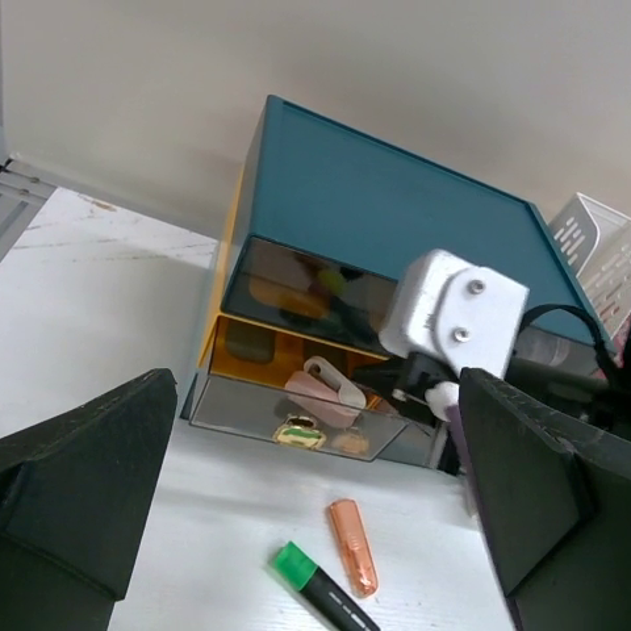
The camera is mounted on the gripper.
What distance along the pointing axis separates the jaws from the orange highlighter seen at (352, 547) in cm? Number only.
5.1
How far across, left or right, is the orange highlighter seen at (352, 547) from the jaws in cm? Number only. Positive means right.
+2.3
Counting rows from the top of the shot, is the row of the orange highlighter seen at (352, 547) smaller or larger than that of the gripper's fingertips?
larger
